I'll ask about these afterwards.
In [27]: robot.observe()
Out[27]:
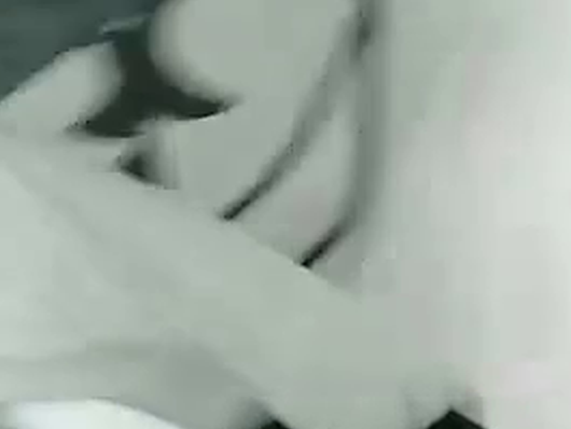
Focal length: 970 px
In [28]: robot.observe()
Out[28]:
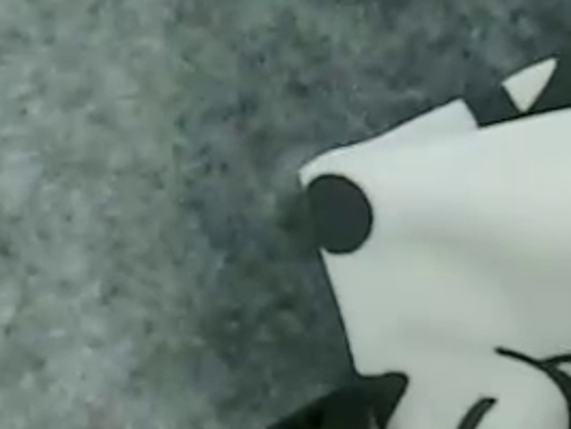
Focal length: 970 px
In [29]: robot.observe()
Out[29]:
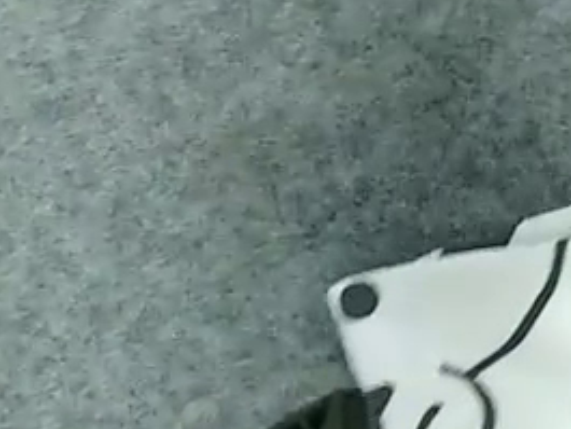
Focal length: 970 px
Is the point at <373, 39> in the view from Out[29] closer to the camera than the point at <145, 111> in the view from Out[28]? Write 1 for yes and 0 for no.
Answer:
0
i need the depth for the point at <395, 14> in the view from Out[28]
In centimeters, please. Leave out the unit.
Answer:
12
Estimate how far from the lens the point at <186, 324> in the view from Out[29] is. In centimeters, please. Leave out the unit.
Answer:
25
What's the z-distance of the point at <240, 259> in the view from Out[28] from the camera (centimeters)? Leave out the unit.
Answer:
13
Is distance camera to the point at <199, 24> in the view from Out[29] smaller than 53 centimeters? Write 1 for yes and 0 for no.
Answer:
1
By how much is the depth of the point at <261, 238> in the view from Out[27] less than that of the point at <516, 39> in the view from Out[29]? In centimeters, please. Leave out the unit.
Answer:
4
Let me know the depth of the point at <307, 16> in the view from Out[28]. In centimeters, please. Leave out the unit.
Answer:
12
